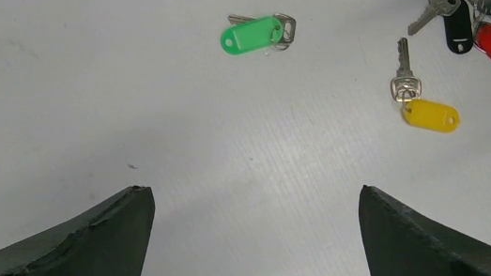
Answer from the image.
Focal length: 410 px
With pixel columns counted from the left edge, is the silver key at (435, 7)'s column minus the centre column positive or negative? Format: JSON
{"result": "positive"}

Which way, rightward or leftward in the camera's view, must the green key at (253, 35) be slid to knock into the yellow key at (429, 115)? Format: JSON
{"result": "rightward"}

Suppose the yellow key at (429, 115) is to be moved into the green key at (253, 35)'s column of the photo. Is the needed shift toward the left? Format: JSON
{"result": "yes"}

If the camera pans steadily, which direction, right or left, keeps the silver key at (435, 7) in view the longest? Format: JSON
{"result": "right"}

